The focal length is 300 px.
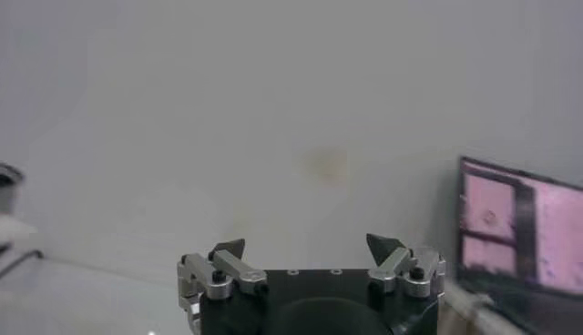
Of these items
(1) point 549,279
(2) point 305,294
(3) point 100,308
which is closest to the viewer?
(2) point 305,294

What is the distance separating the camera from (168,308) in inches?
20.90

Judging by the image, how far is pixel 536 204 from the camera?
0.645m

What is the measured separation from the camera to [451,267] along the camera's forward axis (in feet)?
2.213

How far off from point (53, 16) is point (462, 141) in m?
0.900

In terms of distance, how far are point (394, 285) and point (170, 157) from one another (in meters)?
0.560

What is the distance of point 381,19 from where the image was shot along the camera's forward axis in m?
0.632

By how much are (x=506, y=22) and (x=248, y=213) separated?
28.04 inches

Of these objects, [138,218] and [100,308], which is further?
[138,218]

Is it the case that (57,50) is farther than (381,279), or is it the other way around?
(57,50)

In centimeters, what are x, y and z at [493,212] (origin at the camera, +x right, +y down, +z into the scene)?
(41.5, 8.2, 61.9)

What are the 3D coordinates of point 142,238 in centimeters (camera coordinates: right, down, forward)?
(-30.8, 13.4, 60.8)

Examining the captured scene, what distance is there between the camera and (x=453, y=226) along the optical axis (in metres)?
0.681

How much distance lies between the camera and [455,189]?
677 mm

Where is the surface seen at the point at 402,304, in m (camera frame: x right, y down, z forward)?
(0.052, 0.063, 0.143)

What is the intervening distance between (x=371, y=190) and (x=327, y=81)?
252 millimetres

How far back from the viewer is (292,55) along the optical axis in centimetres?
61.9

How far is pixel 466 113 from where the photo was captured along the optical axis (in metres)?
0.669

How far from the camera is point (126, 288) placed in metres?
0.560

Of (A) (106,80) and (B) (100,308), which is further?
(A) (106,80)

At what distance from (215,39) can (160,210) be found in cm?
37.0

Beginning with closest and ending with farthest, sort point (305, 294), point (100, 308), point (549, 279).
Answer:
point (305, 294) < point (100, 308) < point (549, 279)

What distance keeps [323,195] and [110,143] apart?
1.487ft
